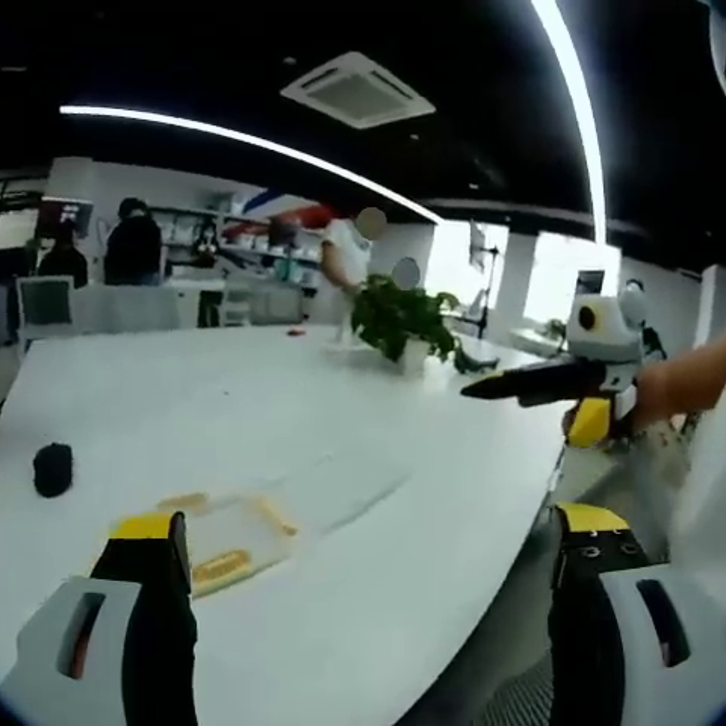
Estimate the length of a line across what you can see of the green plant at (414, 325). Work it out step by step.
Actual span ≈ 30.9 cm
Endpoints: (355, 309), (452, 336)
Span in the image = √((452 − 355)² + (336 − 309)²) = 101 px
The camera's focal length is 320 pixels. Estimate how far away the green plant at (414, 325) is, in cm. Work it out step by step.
Distance from the camera = focal length × actual span / span in the image = 320 × 30.9 / 101 = 97.9 cm
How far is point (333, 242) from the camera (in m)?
1.67
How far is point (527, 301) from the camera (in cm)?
477.0
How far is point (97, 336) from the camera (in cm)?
78.0
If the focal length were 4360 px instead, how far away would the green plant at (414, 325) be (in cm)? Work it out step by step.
Distance from the camera = focal length × actual span / span in the image = 4360 × 30.9 / 101 = 1333.9 cm
